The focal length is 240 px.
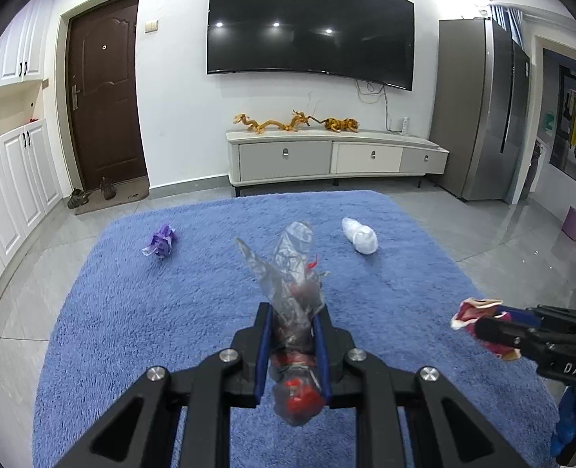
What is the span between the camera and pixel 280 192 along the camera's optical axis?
1594 mm

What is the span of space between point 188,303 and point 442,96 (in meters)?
2.459

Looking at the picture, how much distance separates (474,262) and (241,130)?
1.639 metres

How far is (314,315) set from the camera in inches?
4.08

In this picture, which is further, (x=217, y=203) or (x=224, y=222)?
(x=217, y=203)

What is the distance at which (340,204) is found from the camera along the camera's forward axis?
1.476 ft

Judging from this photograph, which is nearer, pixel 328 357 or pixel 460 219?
pixel 328 357

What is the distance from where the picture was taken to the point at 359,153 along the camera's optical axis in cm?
153.8

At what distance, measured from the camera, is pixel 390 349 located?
0.668 ft

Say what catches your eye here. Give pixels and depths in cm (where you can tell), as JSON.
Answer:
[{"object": "pink bag", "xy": [473, 314], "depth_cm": 13.8}, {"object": "brown door", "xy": [104, 99]}, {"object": "TV cabinet", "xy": [336, 159], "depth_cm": 152.1}, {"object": "grey refrigerator", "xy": [481, 111]}, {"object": "blue rug", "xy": [139, 315], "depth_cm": 22.9}, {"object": "white plastic bag", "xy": [361, 237], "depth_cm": 31.4}]

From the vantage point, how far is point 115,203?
156.1cm

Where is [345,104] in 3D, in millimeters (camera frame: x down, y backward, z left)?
(-976, -1586, -425)

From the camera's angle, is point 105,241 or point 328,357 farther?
point 105,241

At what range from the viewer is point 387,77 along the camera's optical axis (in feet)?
4.793

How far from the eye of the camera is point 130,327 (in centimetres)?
21.4

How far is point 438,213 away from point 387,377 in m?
1.789

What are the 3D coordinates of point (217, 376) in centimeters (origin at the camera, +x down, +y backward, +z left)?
(4.5, -6.6, 2.3)

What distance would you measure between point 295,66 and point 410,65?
995 mm
